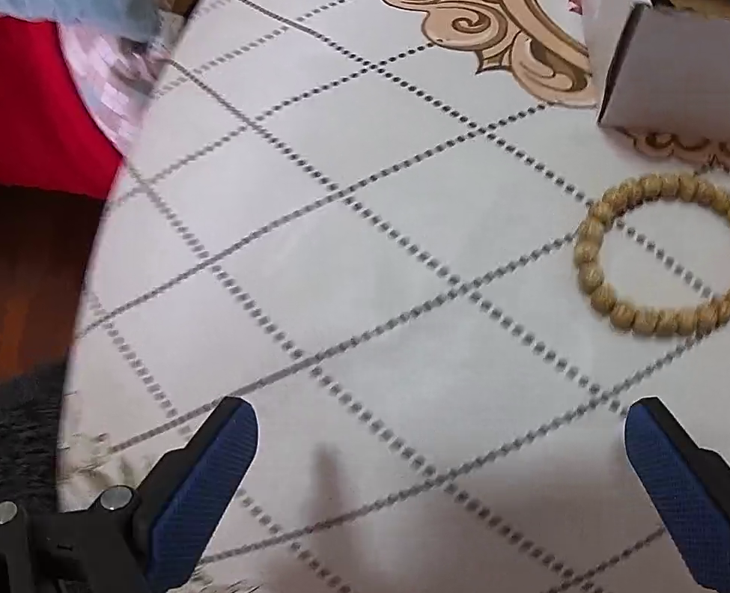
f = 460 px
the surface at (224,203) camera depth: 19 centimetres
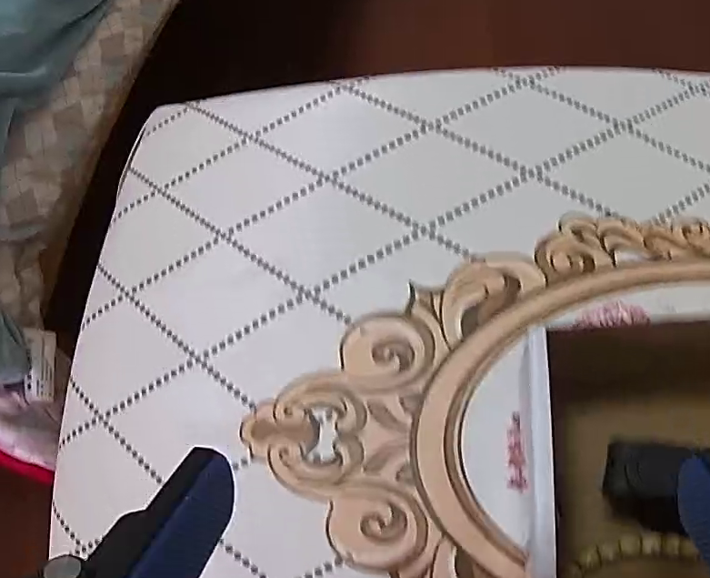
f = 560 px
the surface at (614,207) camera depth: 25 centimetres
